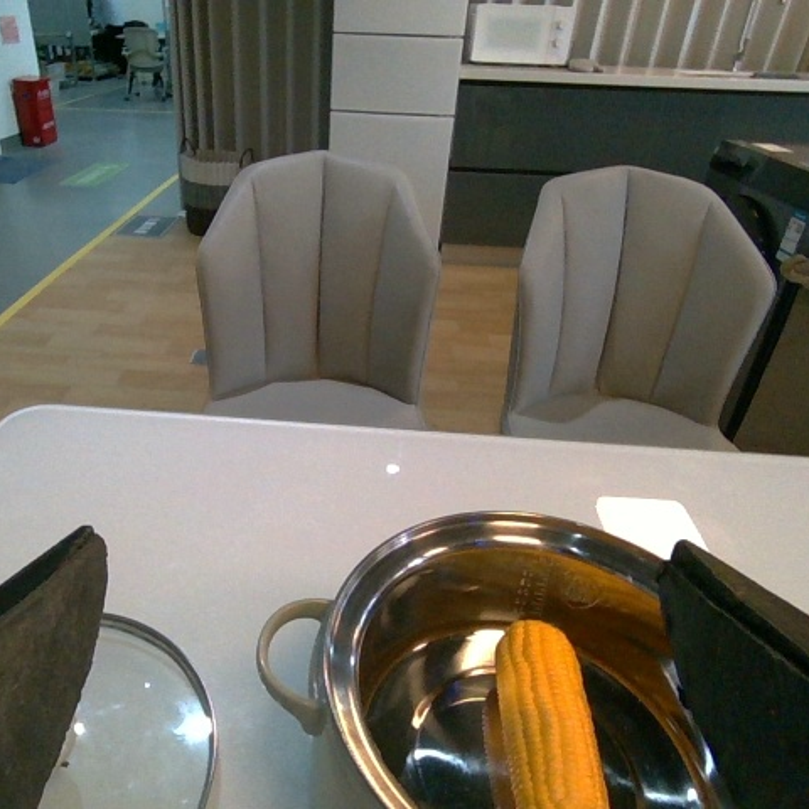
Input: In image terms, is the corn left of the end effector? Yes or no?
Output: no
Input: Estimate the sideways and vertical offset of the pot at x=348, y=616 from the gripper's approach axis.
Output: right by 0.8 centimetres / down by 21.7 centimetres
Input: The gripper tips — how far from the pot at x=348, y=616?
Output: about 28.9 centimetres
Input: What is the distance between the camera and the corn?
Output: about 32.9 centimetres
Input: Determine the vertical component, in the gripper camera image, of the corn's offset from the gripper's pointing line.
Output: down by 22.2 centimetres
